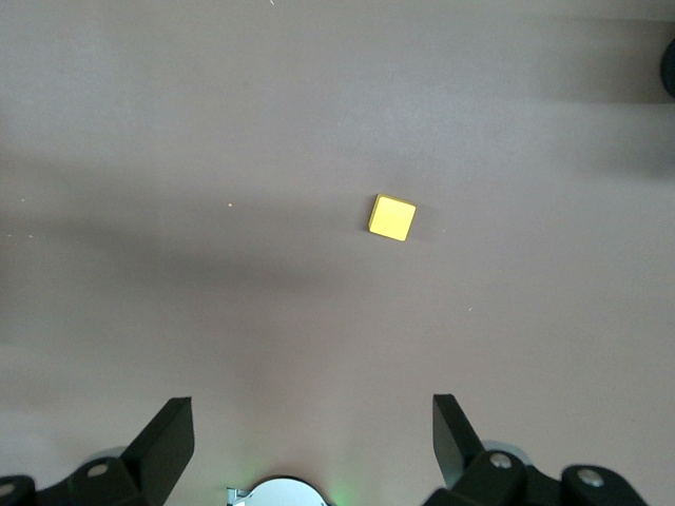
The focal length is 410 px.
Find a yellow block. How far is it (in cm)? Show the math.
Pixel: (392, 215)
Edges: (372, 211), (410, 223)
Apparent size = sqrt((410 - 372)**2 + (223 - 211)**2) = 40 px
Actual size ~ 5.3 cm
Depth = focal length * actual size / apparent size = 410 * 5.3 / 40 = 54.3 cm
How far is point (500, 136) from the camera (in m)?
0.557
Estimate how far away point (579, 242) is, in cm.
58.7
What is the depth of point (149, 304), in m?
0.637
